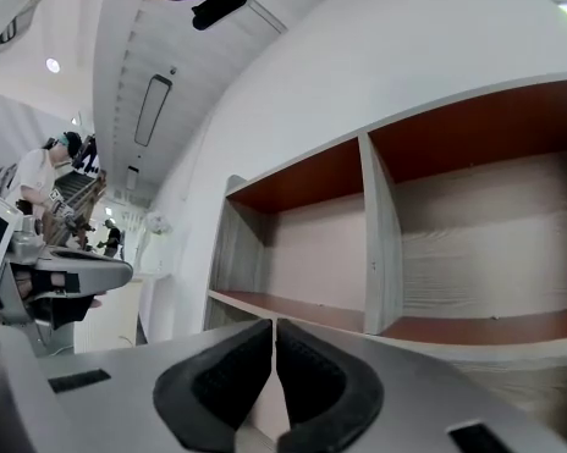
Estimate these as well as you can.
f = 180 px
[INFO] nearer to lens (the spot at (155, 137) / the spot at (406, 258)): the spot at (406, 258)
[INFO] relative depth the spot at (267, 153) wrt the spot at (238, 280): 6.9 in
[INFO] spatial distance the spot at (122, 143) to the spot at (373, 330): 129.0 in
[INFO] deeper object, the spot at (373, 330) vs the spot at (122, 143): the spot at (122, 143)
